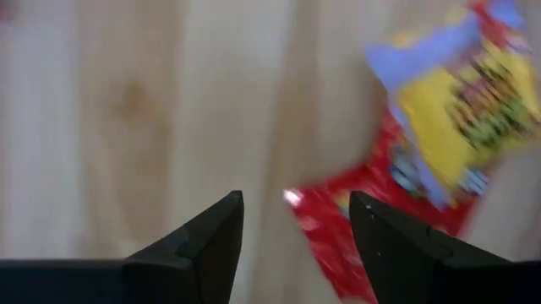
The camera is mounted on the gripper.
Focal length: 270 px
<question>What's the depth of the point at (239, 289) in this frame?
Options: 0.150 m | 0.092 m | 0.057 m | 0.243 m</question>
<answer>0.150 m</answer>
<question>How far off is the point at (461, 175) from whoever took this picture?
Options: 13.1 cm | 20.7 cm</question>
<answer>13.1 cm</answer>
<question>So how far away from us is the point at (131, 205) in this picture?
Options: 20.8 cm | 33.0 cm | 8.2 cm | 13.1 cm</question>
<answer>13.1 cm</answer>
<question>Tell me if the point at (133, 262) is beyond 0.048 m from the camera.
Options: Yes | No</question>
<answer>No</answer>
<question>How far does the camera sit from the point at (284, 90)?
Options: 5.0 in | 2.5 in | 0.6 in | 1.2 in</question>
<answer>5.0 in</answer>
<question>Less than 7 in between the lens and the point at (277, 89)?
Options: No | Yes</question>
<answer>Yes</answer>
